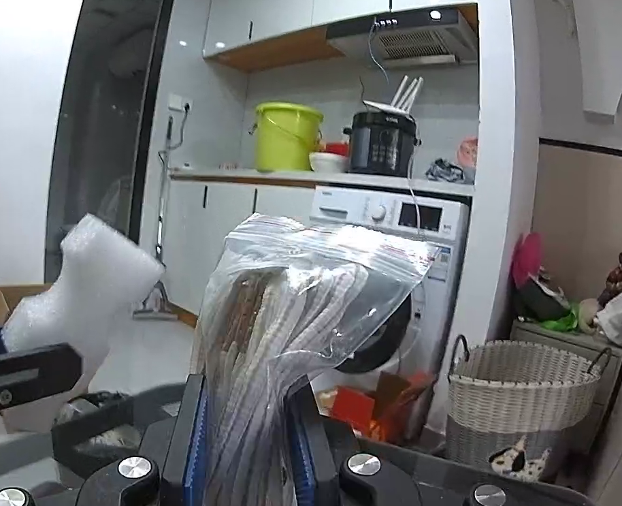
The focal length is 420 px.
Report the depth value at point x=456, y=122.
180.3cm
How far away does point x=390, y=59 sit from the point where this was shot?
195.7cm
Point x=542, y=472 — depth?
90.2cm
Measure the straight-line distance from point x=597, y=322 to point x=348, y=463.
150.1cm
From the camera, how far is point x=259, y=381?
9.7cm
